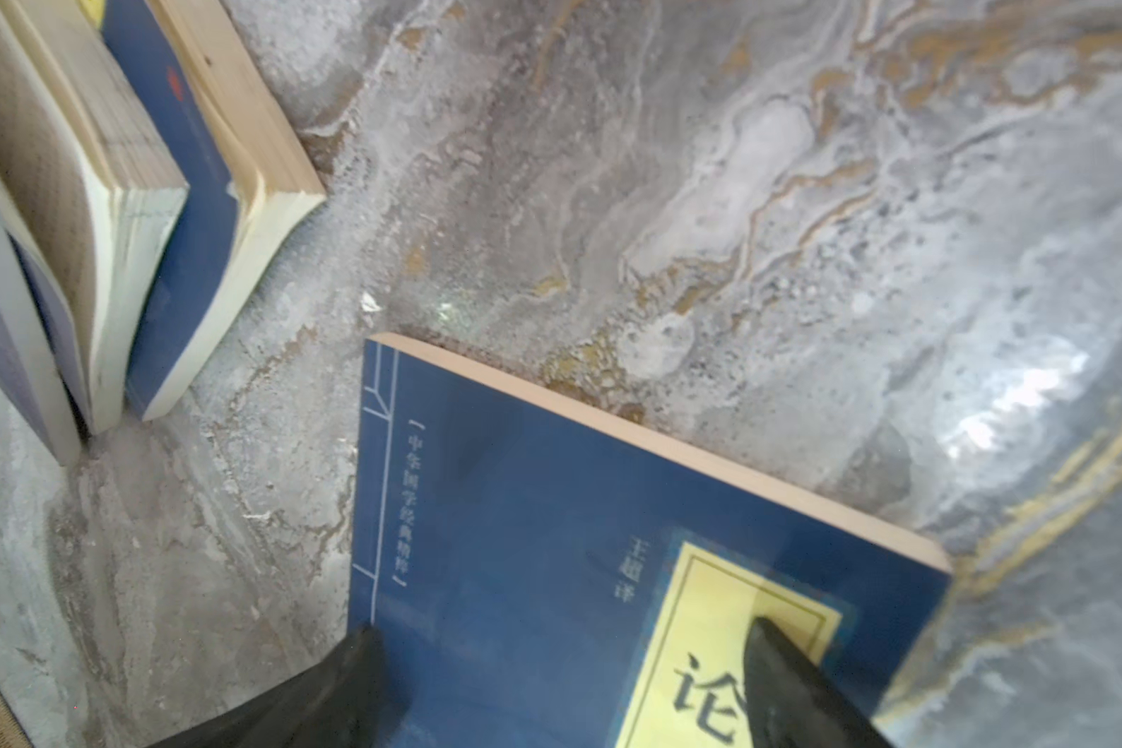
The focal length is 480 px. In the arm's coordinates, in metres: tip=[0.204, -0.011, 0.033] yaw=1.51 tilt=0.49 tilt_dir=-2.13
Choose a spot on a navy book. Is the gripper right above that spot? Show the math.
Navy book: pixel (573, 556)
Spot straight below the gripper: (604, 597)
Offset right in the image ≈ -0.007 m
Offset up in the image ≈ 0.008 m
Image right, in the arm's axes = (cos(yaw), sin(yaw)) = (cos(1.51), sin(1.51)) = (0.061, 0.998)
Image up, in the arm's axes = (-sin(yaw), cos(yaw)) = (-0.998, 0.061)
Move = offset right × image right + offset up × image up = -0.007 × (0.061, 0.998) + 0.008 × (-0.998, 0.061) = (-0.008, -0.006) m
New position = tip + move = (0.204, -0.011) + (-0.008, -0.006) = (0.196, -0.017) m
Length of the move = √((-0.008)² + (-0.006)²) = 0.010 m
Lined up (within 0.02 m)? 0.010 < 0.02, so yes
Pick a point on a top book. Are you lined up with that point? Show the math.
Top book: pixel (153, 9)
Spot straight below the gripper: (604, 597)
Offset right in the image ≈ -0.123 m
Offset up in the image ≈ 0.129 m
Image right, in the arm's axes = (cos(yaw), sin(yaw)) = (cos(1.51), sin(1.51)) = (0.061, 0.998)
Image up, in the arm's axes = (-sin(yaw), cos(yaw)) = (-0.998, 0.061)
Move = offset right × image right + offset up × image up = -0.123 × (0.061, 0.998) + 0.129 × (-0.998, 0.061) = (-0.136, -0.115) m
New position = tip + move = (0.204, -0.011) + (-0.136, -0.115) = (0.068, -0.126) m
Length of the move = √((-0.136)² + (-0.115)²) = 0.178 m
Lined up (within 0.02 m)? 0.178 ≥ 0.02, so no
